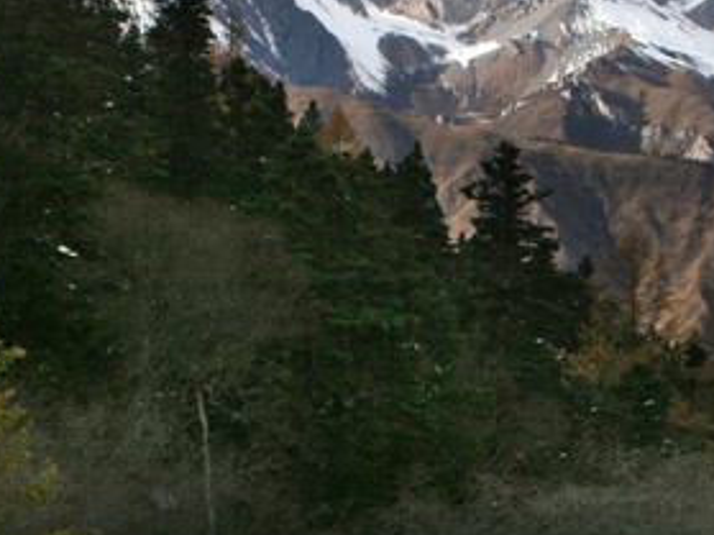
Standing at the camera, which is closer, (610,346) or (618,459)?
(618,459)

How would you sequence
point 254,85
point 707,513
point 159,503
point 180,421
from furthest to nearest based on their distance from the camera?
point 254,85 → point 180,421 → point 159,503 → point 707,513

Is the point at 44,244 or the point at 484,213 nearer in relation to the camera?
the point at 44,244

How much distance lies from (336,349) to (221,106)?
46.8 feet

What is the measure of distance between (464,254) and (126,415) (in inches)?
782

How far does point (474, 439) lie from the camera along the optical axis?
31.4 m

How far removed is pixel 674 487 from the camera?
21.0 m

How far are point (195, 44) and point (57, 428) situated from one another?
21.1m

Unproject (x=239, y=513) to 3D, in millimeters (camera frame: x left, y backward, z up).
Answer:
(2232, -25992, -4685)

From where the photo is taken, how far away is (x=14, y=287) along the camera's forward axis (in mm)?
27676

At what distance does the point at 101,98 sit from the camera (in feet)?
107

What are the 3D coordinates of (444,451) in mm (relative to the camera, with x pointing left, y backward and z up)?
(-1973, -30727, -4164)

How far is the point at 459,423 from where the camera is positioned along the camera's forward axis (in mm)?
31585

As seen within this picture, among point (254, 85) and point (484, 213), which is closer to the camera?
point (254, 85)

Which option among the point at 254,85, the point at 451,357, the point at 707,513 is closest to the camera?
the point at 707,513

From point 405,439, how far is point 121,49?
16.2m

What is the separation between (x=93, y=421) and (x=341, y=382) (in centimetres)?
839

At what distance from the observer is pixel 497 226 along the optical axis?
1797 inches

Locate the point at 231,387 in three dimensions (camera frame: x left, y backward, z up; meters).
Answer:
(2.65, -29.02, -2.56)

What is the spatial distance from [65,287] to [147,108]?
10.3 metres

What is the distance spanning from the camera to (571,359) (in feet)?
149

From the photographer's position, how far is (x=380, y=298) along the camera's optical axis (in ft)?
107

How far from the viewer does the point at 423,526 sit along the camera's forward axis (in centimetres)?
2453
